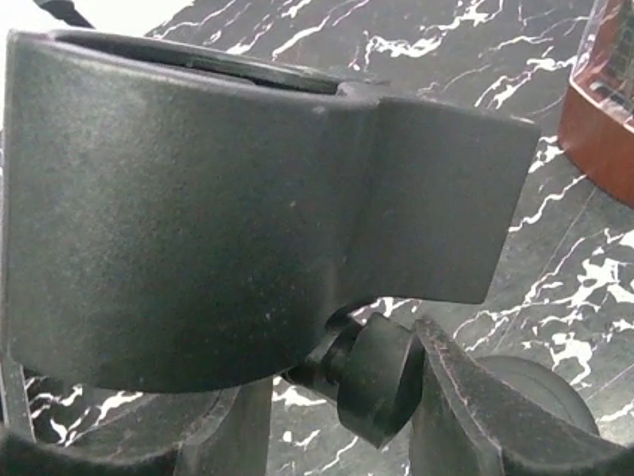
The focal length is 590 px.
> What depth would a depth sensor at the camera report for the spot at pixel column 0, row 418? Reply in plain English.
Along the camera's viewing axis, the spot at pixel column 0, row 418 is 50.3 cm out.
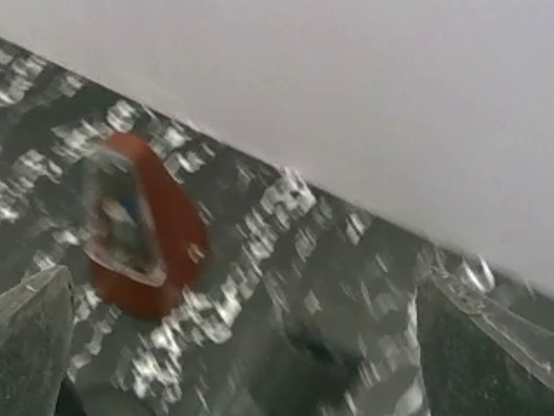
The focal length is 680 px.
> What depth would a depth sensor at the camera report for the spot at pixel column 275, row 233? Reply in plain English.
Along the camera's viewing axis, the spot at pixel column 275, row 233 is 74.0 cm out.
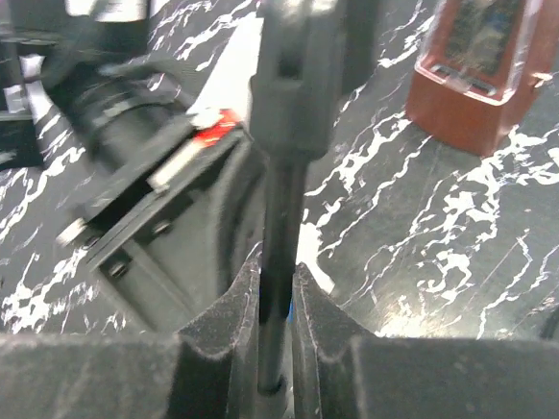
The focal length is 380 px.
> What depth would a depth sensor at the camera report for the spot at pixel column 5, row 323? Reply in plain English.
Along the camera's viewing axis, the spot at pixel column 5, row 323 is 42.9 cm out.
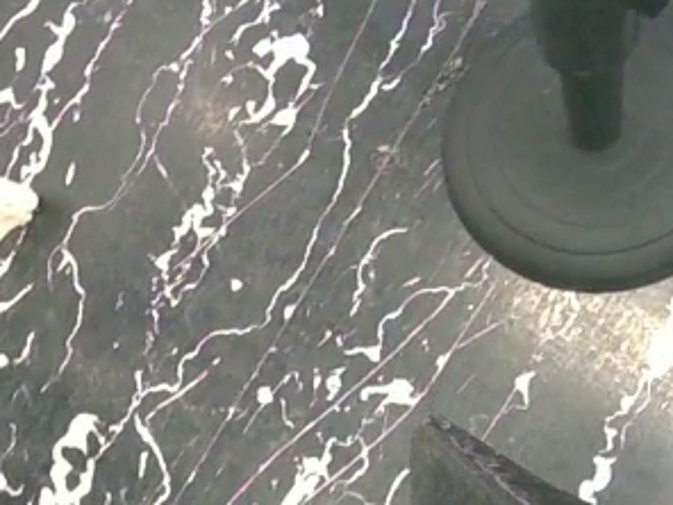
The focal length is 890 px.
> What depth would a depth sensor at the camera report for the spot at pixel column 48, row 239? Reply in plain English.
Along the camera's viewing axis, the spot at pixel column 48, row 239 is 41.3 cm out.
